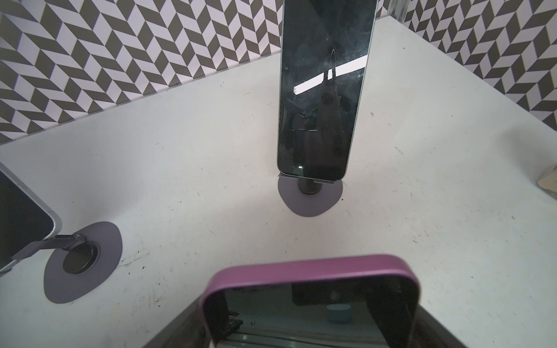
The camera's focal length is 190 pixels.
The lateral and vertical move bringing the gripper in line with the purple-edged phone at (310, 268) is 0 centimeters right and 4 centimeters up.
